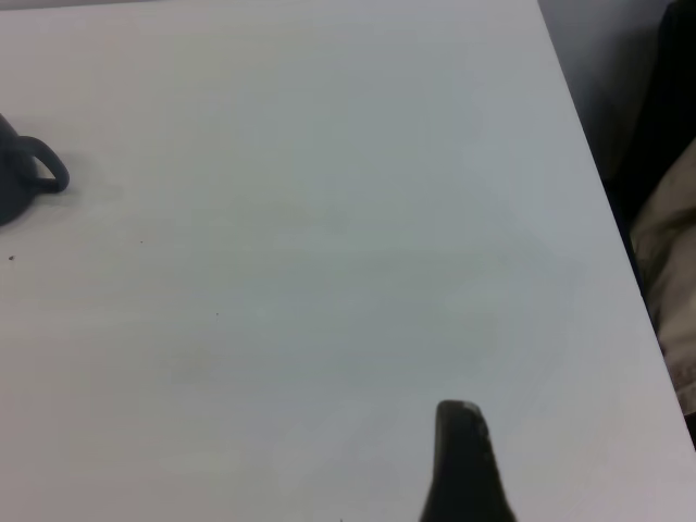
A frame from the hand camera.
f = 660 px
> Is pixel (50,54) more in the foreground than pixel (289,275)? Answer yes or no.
No
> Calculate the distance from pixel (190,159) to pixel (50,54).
Roughly 20.9 centimeters
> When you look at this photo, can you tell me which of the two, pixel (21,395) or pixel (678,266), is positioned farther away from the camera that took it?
Pixel (678,266)
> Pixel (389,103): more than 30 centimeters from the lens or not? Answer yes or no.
Yes
